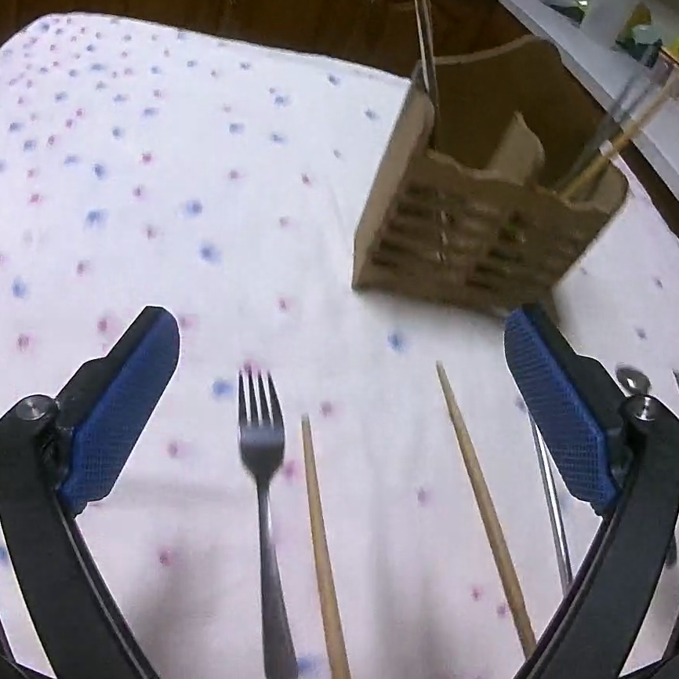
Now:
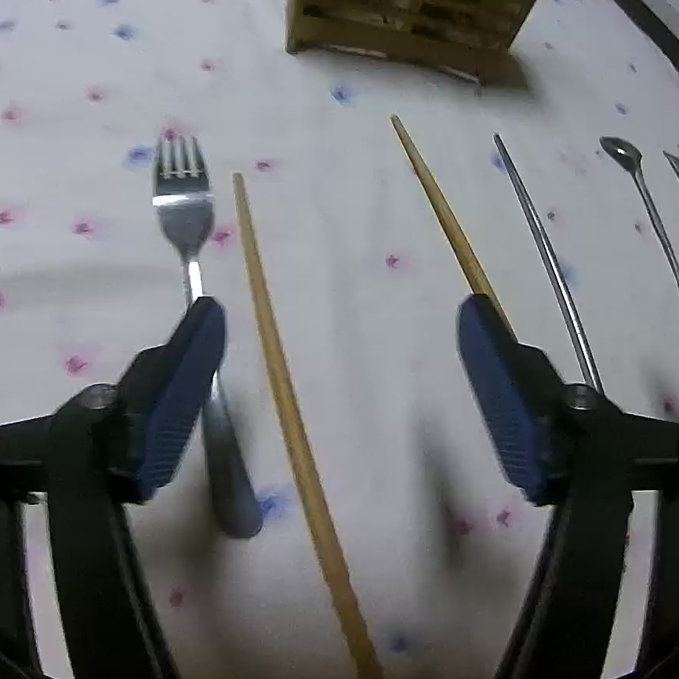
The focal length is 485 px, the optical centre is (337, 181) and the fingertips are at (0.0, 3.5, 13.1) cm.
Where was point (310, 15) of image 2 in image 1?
[377, 265]
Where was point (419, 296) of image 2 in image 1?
[439, 524]
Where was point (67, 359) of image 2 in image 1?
[159, 552]
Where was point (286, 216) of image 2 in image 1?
[341, 454]
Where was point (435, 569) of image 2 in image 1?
out of view
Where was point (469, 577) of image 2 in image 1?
out of view
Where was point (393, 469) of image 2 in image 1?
[400, 647]
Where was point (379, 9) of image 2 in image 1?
[439, 267]
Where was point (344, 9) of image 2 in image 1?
[409, 264]
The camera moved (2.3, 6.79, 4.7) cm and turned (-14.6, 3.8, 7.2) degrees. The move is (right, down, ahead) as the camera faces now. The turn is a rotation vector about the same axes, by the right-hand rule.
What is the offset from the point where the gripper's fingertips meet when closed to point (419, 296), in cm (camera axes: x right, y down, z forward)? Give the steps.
Match in image 1: (439, 524)
Lens distortion: too large to triangulate
Estimated depth ≈ 20.0 cm
Right of the camera ≈ 3.5 cm
Down from the camera ≈ 4.9 cm
From the fingertips = (right, down, depth) − fingertips = (3.5, 4.9, 20.0) − (0.0, 3.5, 13.1) = (3.5, 1.4, 6.9) cm
If I closed now, would that point be between the fingertips? no
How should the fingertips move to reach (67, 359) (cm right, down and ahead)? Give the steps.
Match in image 1: (159, 552)
Lens distortion: significant, but it mostly cancels in the depth
Without the rotation = (159, 552) rotated by (14.6, -3.8, -7.2) degrees = (186, 408)
Parallax in x = 186 − 67 = 119 px
Pixels from centre = 186 − 337 = -151 px
Depth = (focal length × move right − pixels from centre × move ahead) / parallax = (485 × 2.3 − (-151) × 4.7) / 119 = (1115.5 − (-709.7)) / 119 = 1825.2 / 119 = 15.3 cm
Right of the camera ≈ -10.1 cm
Down from the camera ≈ 6.7 cm
From the fingertips = (right, down, depth) − fingertips = (-10.1, 6.7, 15.3) − (0.0, 3.5, 13.1) = (-10.1, 3.2, 2.2) cm
If I closed now, would that point be between the fingertips? no
